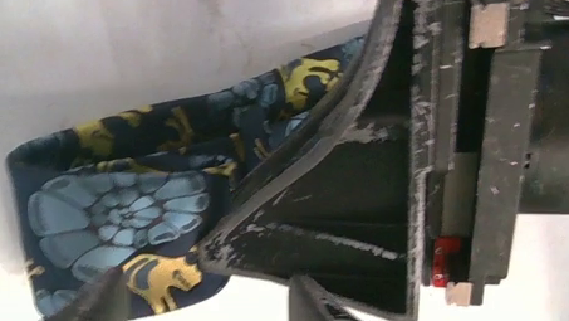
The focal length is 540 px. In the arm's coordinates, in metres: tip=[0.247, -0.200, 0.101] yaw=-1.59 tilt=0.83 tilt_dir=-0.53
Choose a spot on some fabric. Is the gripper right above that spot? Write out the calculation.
Fabric: pixel (124, 181)
Going straight down, the gripper lands at: (144, 251)
Gap right in the picture ≈ -0.006 m
Gap up in the picture ≈ 0.025 m
Picture right, in the arm's axes = (cos(yaw), sin(yaw)) = (cos(-1.59), sin(-1.59)) = (-0.019, -1.000)
Picture up, in the arm's axes = (-sin(yaw), cos(yaw)) = (1.000, -0.019)
Move = gap right × picture right + gap up × picture up = -0.006 × (-0.019, -1.000) + 0.025 × (1.000, -0.019) = (0.025, 0.006) m
New position = tip + move = (0.247, -0.200) + (0.025, 0.006) = (0.272, -0.194) m
Length of the move = √(0.025² + 0.006²) = 0.026 m
Lined up (within 0.02 m)? 0.026 ≥ 0.02, so no
